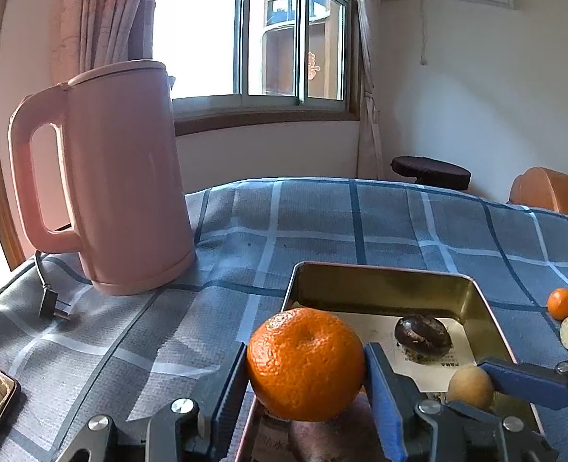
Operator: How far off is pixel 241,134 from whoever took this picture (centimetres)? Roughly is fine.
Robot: 136 centimetres
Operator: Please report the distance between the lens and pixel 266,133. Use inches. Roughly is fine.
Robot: 59 inches
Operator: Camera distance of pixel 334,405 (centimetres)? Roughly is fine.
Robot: 9 centimetres
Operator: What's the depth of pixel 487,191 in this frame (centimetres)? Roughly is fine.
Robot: 209 centimetres
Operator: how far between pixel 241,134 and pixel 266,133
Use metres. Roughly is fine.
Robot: 0.18 metres
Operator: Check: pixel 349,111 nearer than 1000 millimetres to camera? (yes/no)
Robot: no
